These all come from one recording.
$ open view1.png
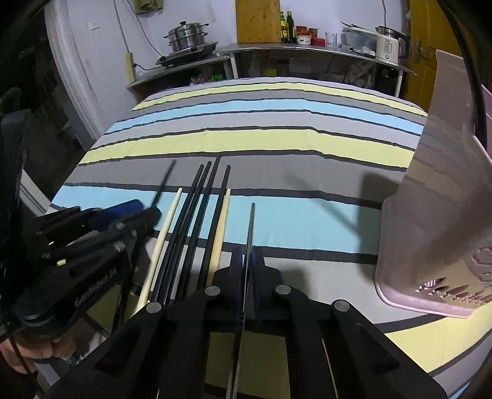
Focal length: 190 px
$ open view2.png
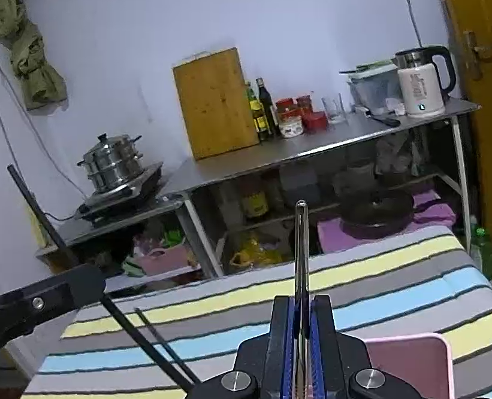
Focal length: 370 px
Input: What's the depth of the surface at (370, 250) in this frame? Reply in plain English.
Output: The depth is 585 millimeters.
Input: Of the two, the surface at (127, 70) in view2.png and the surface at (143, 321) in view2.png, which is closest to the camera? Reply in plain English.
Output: The surface at (143, 321) in view2.png is in front.
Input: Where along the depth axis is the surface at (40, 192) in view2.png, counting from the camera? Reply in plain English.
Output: Estimated at 1519 millimeters.
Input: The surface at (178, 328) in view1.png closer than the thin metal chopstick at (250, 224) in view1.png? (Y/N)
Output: Y
